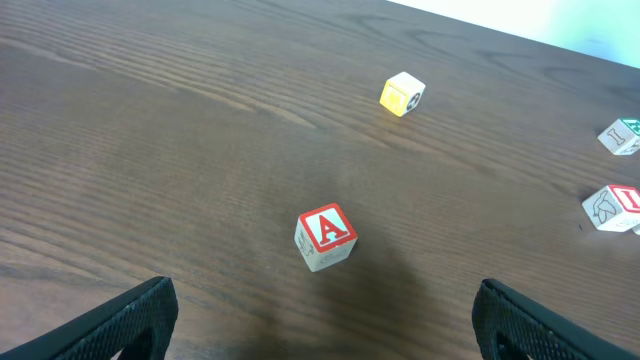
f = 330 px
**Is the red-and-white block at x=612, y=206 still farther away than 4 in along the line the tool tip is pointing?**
Yes.

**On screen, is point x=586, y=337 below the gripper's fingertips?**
Yes.

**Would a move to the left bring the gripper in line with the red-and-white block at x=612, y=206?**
No.

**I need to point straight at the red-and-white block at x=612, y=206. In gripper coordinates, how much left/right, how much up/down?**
Right 10.0 in; down 2.8 in.

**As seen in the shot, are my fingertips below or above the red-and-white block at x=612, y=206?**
Below.

